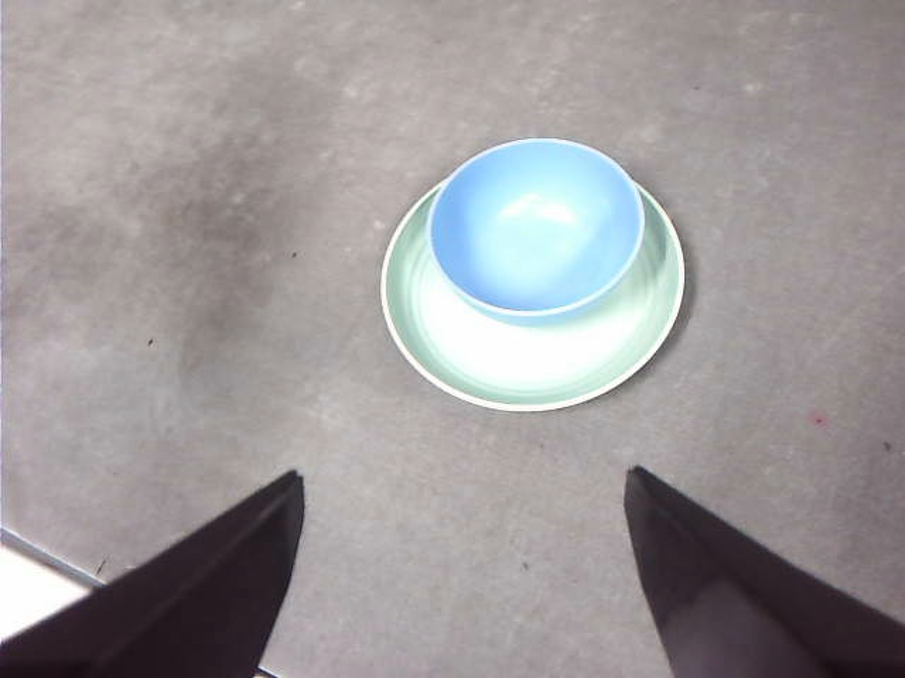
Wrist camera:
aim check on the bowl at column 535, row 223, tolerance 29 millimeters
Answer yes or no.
No
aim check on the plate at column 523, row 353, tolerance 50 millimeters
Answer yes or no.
No
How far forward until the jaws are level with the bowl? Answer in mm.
The fingertips would draw level with the bowl after a forward move of 363 millimeters.
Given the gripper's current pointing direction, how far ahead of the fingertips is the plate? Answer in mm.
Depth-wise, along the approach, the plate lies in front of the fingers by 288 millimeters.
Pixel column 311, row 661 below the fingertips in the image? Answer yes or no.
Yes.
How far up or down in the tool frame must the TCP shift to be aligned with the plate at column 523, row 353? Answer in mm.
The up/down move of the end effector in its own frame that lines it up with the plate at column 523, row 353 is 92 millimeters down.
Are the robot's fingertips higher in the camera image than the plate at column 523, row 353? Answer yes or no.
No.
